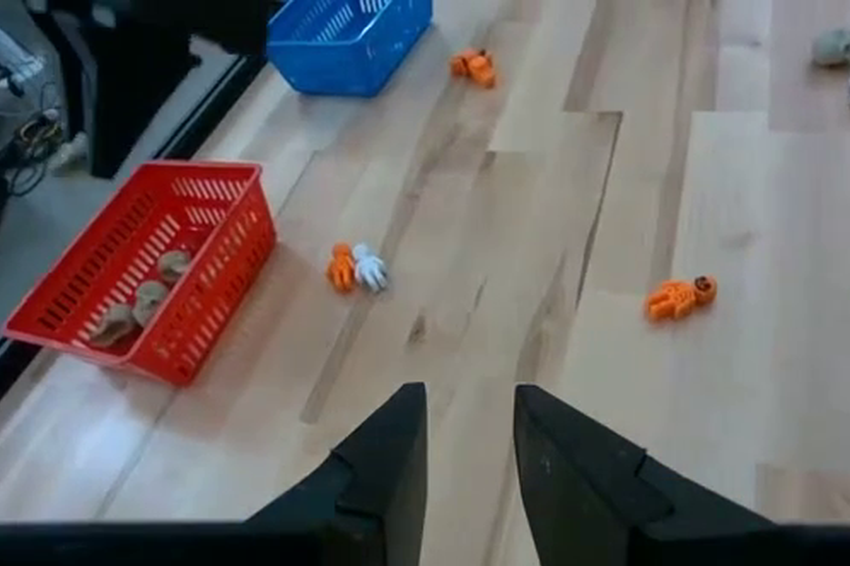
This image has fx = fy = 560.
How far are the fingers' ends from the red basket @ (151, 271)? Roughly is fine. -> 36 centimetres.
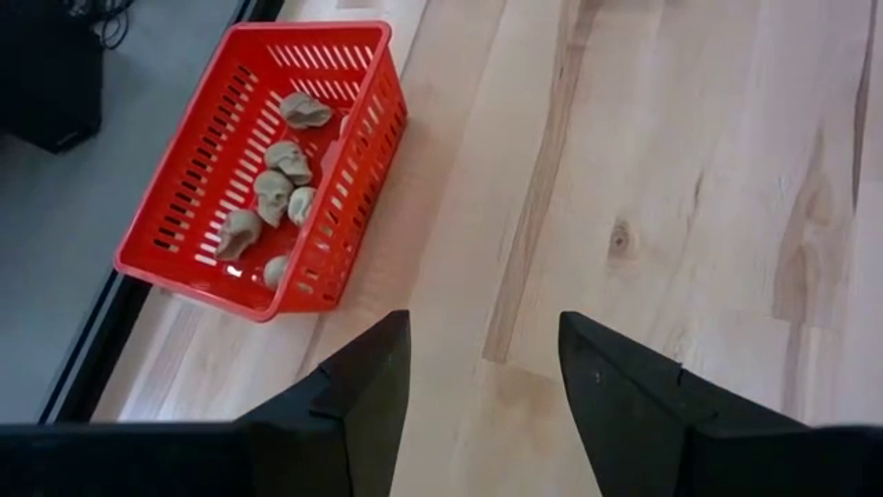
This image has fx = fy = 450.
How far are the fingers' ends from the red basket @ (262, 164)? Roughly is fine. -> 22 centimetres.
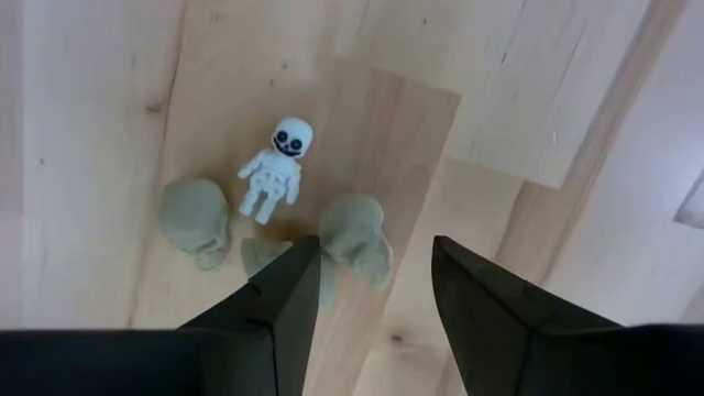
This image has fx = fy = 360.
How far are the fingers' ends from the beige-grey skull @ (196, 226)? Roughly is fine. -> 6 centimetres.
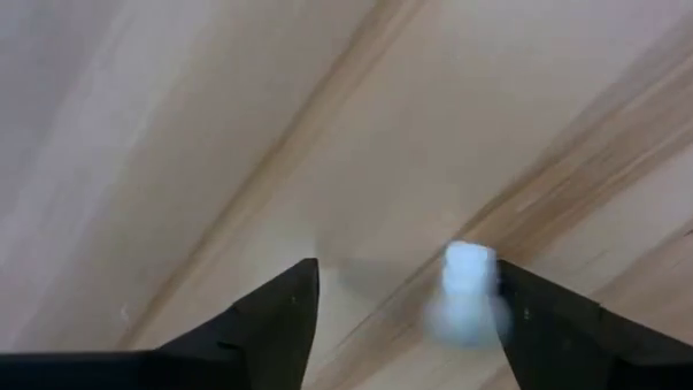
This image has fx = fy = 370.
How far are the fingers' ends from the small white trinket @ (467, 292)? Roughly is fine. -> 2 centimetres.
